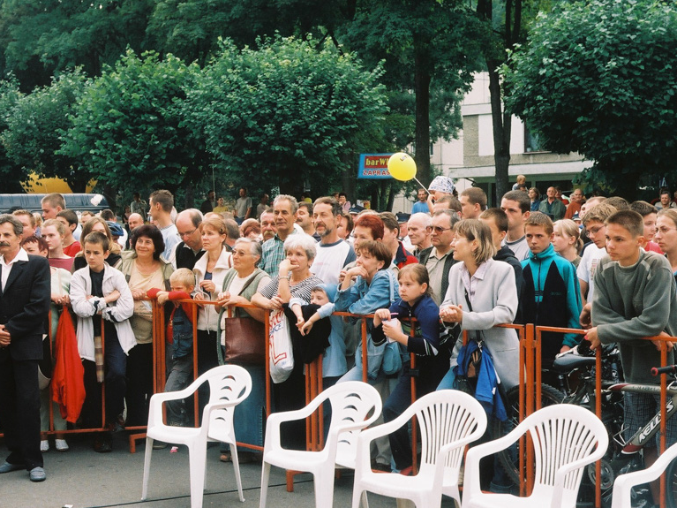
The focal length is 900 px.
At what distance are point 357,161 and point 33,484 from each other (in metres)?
22.8

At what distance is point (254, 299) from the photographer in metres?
6.71

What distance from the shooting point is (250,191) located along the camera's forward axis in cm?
2356

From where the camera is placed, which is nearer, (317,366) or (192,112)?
(317,366)

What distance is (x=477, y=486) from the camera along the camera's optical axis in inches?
177

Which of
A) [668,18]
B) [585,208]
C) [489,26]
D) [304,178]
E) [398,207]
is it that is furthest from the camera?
[398,207]

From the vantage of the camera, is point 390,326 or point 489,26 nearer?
point 390,326

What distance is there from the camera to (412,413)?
5.17 m

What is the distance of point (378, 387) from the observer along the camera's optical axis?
6.30 m

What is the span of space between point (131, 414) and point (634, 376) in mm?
4273

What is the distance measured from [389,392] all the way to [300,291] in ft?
3.19

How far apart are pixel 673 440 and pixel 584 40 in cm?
1521

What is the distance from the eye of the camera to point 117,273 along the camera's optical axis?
7.43 metres

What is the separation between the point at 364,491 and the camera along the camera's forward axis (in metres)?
5.05

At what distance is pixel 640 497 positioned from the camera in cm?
507

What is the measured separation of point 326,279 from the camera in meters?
7.21

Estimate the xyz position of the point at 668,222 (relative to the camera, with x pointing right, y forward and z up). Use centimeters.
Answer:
(217, 593, 21)

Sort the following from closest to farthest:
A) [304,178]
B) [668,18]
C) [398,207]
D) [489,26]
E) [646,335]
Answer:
[646,335]
[668,18]
[304,178]
[489,26]
[398,207]

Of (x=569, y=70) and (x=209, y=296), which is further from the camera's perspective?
(x=569, y=70)

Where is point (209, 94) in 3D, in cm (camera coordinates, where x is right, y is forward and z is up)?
(-332, 2298, 409)

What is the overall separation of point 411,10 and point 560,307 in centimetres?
2025

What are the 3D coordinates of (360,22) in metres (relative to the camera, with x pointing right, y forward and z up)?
(0.64, 26.09, 6.74)

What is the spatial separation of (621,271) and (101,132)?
73.2 ft
